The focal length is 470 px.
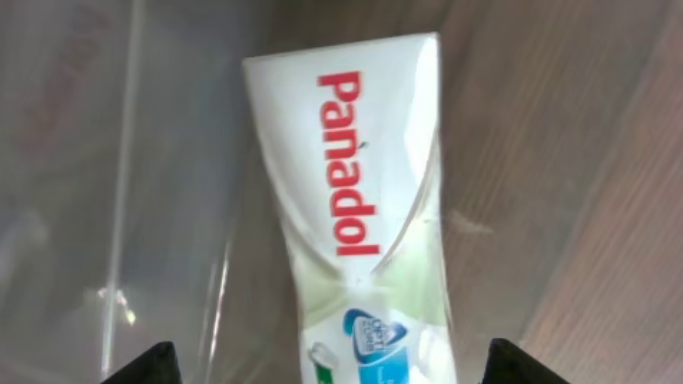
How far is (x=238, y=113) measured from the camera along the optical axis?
16.1cm

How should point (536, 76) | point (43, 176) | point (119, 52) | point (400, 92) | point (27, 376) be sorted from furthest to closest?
point (27, 376) → point (43, 176) → point (119, 52) → point (536, 76) → point (400, 92)

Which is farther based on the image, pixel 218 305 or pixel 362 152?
pixel 218 305

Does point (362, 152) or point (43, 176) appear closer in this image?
point (362, 152)

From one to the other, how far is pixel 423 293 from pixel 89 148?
136 millimetres

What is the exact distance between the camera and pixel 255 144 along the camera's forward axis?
0.162 m

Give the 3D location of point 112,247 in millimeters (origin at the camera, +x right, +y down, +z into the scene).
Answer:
(-93, 22, 187)

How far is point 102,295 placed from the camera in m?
0.195

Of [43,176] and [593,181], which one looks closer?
[593,181]

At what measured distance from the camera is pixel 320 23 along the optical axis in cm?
14.8

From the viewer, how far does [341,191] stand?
4.81 inches

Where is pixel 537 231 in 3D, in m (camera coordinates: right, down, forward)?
(0.065, 0.013, 0.155)

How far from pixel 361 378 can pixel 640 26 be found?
0.129m

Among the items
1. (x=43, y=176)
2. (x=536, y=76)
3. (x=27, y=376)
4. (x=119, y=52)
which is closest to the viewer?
(x=536, y=76)

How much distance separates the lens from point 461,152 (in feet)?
0.498

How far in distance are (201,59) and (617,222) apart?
148 mm

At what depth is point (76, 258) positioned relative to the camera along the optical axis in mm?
192

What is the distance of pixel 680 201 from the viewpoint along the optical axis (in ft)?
0.474

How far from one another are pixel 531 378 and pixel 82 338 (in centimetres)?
19.9

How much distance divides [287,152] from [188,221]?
0.234ft

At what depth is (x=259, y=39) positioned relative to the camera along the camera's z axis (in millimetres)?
152

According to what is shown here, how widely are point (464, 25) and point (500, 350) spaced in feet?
0.317

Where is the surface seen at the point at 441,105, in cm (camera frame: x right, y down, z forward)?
(3.2, -2.7, 14.9)
